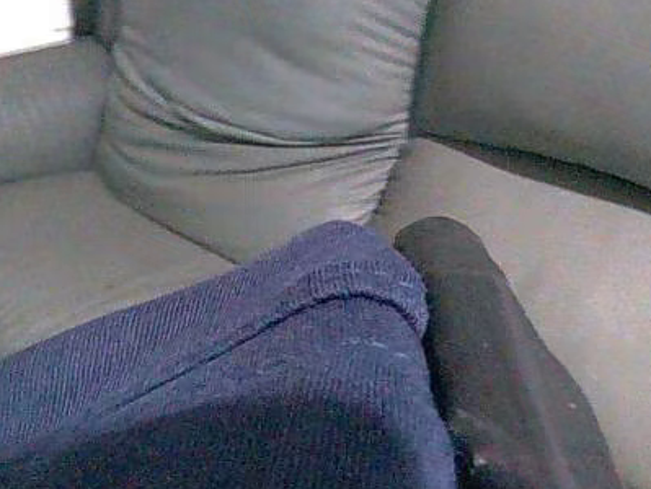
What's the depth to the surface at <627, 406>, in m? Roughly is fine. ~0.55 m
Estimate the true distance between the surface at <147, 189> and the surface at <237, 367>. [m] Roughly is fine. ~0.84 m
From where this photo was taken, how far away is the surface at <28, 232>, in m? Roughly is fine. ~0.86 m
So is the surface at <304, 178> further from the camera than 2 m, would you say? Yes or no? no
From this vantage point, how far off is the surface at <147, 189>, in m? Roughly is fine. ~0.87 m
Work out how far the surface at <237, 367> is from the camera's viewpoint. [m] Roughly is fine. ~0.07 m
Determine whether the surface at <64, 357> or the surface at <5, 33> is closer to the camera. the surface at <64, 357>
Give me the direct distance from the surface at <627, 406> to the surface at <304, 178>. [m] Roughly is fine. ~0.42 m
